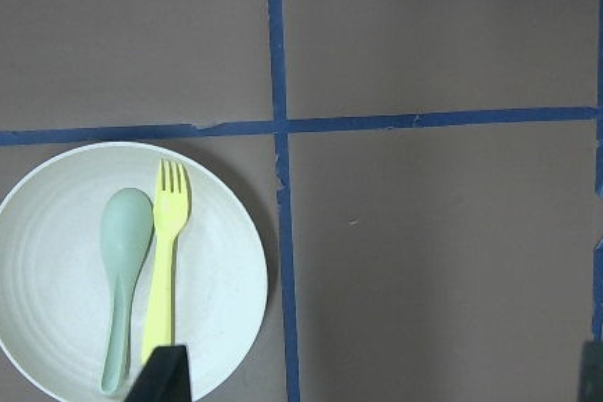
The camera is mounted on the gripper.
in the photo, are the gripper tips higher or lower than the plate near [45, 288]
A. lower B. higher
A.
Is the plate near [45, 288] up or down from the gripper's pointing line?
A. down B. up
A.
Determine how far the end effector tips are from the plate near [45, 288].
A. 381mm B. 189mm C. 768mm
A.
